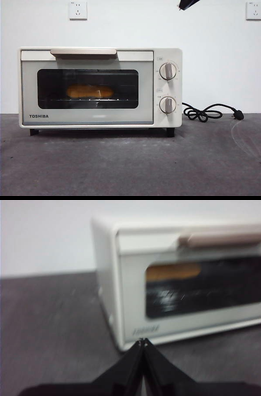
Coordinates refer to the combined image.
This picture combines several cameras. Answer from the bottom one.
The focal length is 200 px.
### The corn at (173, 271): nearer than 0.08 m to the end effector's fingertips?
no

